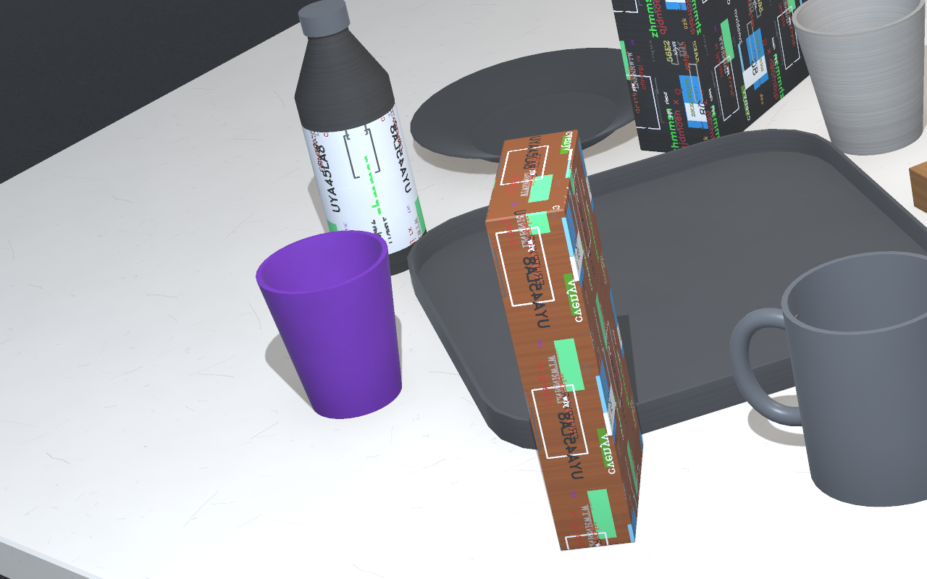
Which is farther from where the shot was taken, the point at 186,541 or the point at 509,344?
the point at 509,344

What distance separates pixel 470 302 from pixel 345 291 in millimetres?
155

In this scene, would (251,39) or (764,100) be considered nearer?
(764,100)

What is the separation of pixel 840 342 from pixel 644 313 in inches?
10.80

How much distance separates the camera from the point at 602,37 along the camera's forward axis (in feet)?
5.973

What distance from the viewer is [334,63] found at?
1.471 m

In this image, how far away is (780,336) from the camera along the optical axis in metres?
1.337

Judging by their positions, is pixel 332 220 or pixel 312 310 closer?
pixel 312 310

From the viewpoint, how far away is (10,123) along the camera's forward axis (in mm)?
3783

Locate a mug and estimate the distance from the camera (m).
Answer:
[853,374], 1.138 m

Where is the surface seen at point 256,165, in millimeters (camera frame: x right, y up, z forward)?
(-151, 90, 1738)

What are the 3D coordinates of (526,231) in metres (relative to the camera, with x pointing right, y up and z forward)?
(0.029, 0.027, 1.114)

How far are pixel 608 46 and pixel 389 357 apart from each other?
0.516m

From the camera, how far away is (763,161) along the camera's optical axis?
1550mm

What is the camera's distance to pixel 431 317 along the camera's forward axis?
1.440 meters

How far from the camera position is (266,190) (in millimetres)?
1691

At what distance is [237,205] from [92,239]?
105 millimetres

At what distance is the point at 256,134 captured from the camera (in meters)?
1.794
